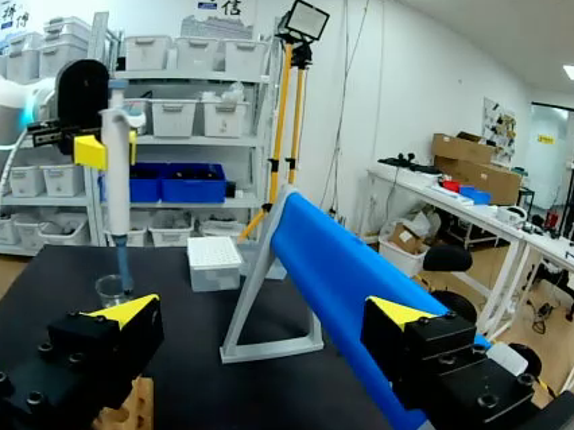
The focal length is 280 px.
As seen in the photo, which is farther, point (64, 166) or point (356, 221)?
point (356, 221)

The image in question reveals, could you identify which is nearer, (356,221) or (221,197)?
(221,197)

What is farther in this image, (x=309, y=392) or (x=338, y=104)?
(x=338, y=104)

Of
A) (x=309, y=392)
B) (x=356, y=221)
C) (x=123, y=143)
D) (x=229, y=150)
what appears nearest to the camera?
(x=123, y=143)

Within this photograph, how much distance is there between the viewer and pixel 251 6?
1907mm

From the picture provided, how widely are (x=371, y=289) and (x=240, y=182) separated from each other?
228.3 centimetres

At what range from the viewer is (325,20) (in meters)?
1.454

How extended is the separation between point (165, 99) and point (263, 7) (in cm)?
116.0

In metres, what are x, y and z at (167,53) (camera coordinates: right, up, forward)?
(-0.772, 1.066, 1.535)

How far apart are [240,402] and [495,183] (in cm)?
314.7

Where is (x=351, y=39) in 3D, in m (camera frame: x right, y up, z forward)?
(0.641, 1.646, 2.286)

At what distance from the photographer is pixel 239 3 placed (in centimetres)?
186.9

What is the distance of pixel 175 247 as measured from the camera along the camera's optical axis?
0.713 metres

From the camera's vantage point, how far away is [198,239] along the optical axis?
63.6cm

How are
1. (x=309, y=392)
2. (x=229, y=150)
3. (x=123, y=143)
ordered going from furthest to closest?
(x=229, y=150)
(x=309, y=392)
(x=123, y=143)

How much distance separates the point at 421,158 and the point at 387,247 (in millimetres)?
1400

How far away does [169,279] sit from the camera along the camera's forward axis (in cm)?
57.2

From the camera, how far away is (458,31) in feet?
8.517

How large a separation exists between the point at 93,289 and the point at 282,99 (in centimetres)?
146.9

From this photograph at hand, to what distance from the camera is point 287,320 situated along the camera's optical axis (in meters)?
0.500

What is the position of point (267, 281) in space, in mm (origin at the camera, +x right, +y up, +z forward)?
(-42, -147, 622)

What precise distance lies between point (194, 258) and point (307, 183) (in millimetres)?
2128

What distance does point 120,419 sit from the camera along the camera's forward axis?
184 mm
